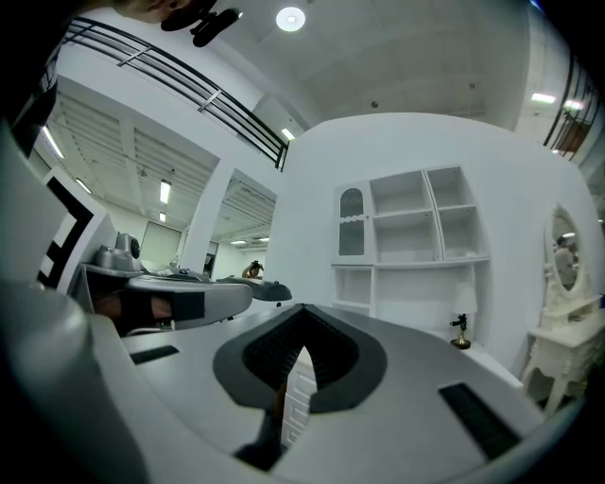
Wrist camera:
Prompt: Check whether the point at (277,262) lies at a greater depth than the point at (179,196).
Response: Nope

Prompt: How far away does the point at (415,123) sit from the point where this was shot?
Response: I'd estimate 3.5 ft.

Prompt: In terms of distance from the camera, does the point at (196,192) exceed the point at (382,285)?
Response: Yep

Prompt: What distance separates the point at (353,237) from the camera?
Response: About 3.1 ft.

